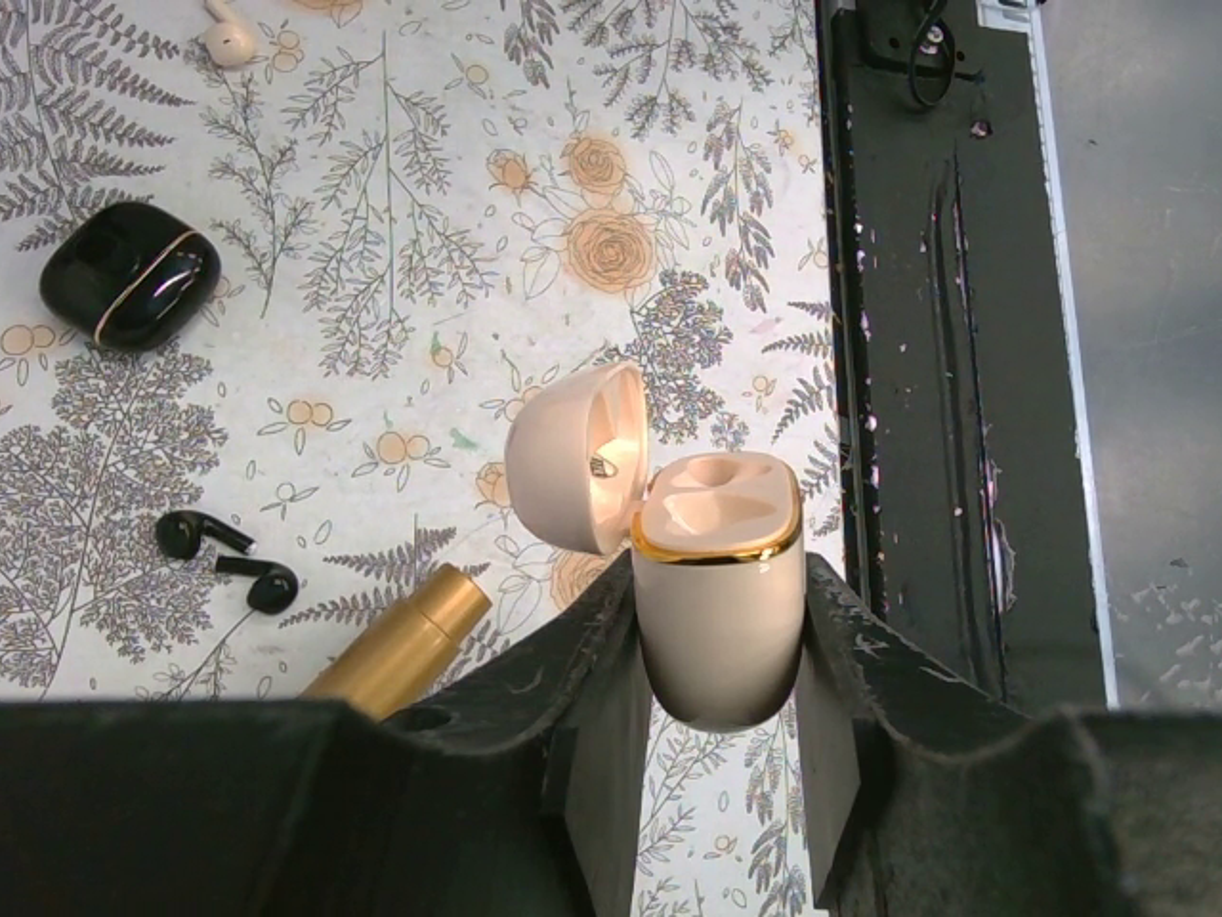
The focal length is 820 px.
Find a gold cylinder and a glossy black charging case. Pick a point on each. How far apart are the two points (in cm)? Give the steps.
Gold cylinder: at (401, 654), depth ~ 29.2 cm
Glossy black charging case: at (132, 272), depth ~ 28.9 cm
Offset in the image plane ~ 16.6 cm
Depth offset = 29.2 - 28.9 = 0.3 cm
Straight-line distance = sqrt(offset in the image plane**2 + depth offset**2) = sqrt(16.6**2 + 0.3**2) = 16.6 cm
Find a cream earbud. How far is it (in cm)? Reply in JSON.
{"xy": [228, 39], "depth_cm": 33.2}
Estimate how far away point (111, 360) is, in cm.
30.3
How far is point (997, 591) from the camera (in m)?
0.400
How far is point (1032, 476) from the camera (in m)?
0.417
